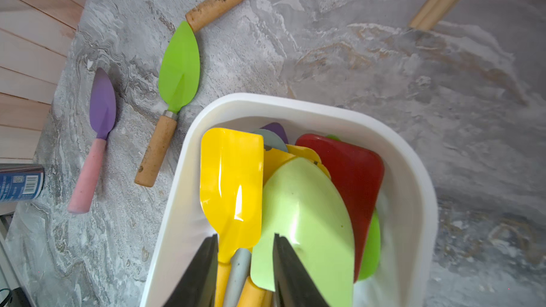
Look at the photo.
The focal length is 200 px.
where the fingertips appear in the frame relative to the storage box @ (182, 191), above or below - below
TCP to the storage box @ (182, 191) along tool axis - 3 inches
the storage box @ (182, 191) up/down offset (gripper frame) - down 1 inch
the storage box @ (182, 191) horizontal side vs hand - left
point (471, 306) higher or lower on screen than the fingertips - lower
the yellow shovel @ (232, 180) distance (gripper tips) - 3 inches
